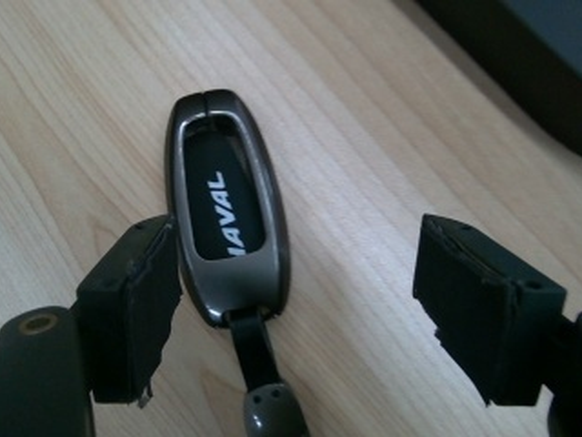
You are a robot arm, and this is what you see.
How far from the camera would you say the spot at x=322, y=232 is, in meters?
0.157 meters

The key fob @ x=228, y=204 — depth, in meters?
0.145 meters

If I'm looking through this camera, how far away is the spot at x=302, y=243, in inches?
6.1 inches

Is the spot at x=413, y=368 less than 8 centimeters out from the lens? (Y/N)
N

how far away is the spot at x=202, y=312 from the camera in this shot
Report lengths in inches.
5.4 inches

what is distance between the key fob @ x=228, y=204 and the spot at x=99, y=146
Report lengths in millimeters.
62 millimeters

